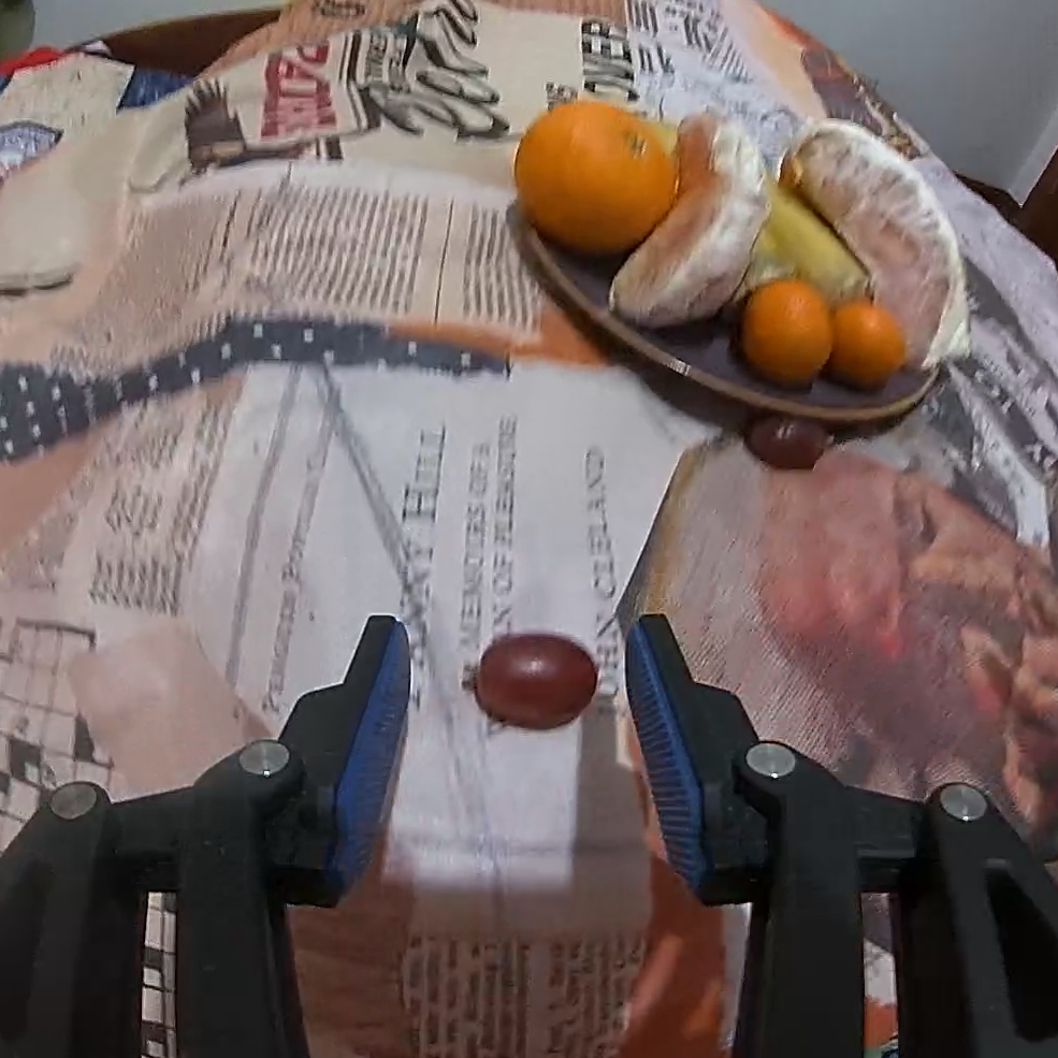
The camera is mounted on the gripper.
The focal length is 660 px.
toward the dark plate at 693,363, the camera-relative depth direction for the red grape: farther
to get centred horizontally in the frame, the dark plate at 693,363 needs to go left.
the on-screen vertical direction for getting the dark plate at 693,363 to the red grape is down
